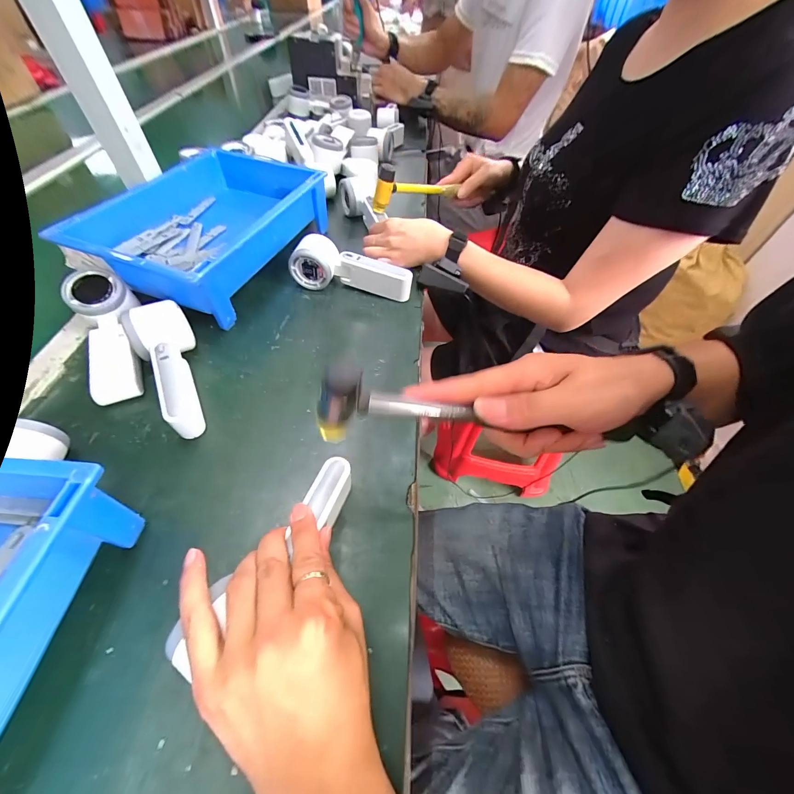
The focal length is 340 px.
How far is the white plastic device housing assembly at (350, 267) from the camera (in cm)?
46.7
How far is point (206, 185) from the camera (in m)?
0.453
